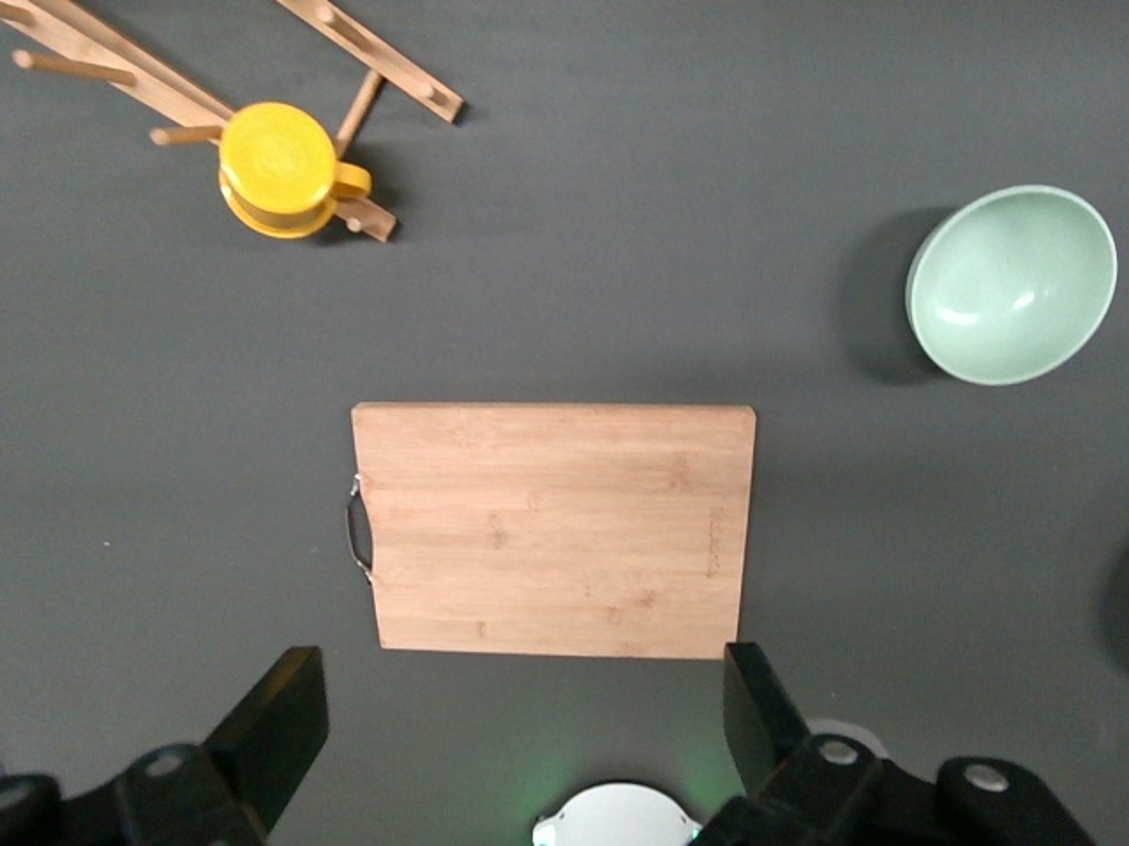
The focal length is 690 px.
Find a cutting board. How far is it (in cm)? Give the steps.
Location: (542, 529)
Edge pixels: (370, 525), (744, 533)
Apparent span = √((744 - 370)² + (533 - 525)²) = 374 px
Actual span ≈ 32.4 cm
Depth = focal length × actual span / apparent span = 690 × 32.4 / 374 = 59.8 cm
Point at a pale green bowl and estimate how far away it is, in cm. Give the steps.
Location: (1013, 281)
Edge pixels: (972, 202), (1054, 366)
Apparent span = √((1054 - 972)² + (366 - 202)²) = 183 px
Actual span ≈ 13.0 cm
Depth = focal length × actual span / apparent span = 690 × 13.0 / 183 = 49.0 cm
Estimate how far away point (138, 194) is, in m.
0.53
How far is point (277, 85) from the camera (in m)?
0.50
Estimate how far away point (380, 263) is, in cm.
53.7
